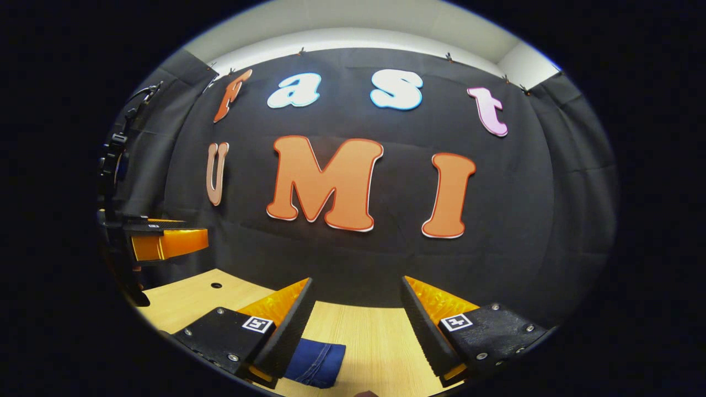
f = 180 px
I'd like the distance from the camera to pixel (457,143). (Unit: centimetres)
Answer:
51.0 centimetres, roughly.
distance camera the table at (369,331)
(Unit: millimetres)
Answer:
435 millimetres from the camera.
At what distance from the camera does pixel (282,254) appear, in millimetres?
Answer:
I'd estimate 616 millimetres.
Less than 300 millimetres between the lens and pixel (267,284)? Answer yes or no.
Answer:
No
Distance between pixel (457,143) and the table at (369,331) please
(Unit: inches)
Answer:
That's roughly 30.8 inches.
